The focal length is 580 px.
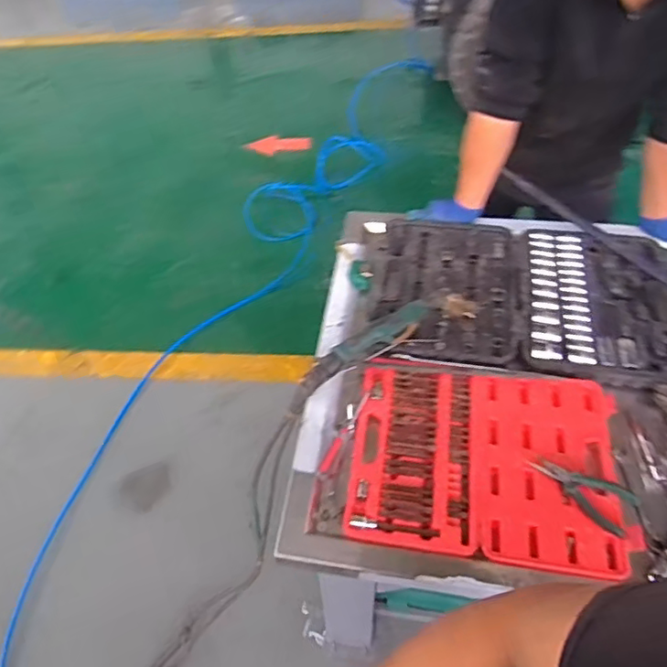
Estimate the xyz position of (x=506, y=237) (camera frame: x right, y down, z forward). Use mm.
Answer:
(325, -181, 1130)

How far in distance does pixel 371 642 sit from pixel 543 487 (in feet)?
1.85

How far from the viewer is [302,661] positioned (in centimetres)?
122.6

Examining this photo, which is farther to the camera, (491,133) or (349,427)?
(491,133)

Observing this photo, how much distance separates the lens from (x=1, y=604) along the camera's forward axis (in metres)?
1.60

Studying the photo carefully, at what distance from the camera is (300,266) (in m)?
2.07

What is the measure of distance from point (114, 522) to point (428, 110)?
6.694ft

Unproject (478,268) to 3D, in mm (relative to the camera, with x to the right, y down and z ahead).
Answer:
(268, -120, 1106)

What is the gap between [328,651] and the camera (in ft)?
3.84

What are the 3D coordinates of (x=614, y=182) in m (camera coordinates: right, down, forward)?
(0.596, -0.321, 1.294)

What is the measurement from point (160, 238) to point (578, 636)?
2.24 meters

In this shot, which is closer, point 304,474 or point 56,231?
point 304,474

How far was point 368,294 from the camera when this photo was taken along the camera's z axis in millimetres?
1093

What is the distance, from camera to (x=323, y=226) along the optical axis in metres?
2.27

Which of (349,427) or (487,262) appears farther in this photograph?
(487,262)

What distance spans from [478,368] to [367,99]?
1.72 m

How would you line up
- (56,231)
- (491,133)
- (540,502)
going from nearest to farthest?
(540,502) < (491,133) < (56,231)

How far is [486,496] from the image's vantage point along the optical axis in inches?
32.41

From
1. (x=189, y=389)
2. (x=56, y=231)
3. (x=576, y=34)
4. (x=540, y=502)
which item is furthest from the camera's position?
(x=56, y=231)

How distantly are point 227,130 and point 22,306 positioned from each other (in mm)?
1163

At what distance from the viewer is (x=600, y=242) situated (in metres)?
1.08

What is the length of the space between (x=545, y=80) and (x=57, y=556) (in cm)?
149.4

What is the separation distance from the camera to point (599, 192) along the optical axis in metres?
1.32
